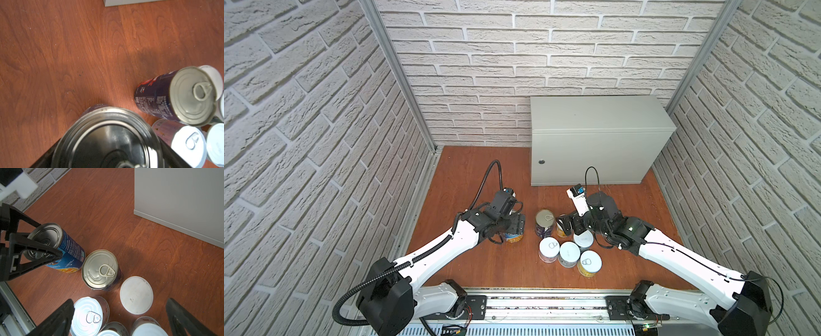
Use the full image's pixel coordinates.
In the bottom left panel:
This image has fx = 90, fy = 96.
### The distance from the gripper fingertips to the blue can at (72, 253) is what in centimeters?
18.0 cm

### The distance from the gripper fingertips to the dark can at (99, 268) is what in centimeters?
9.9 cm

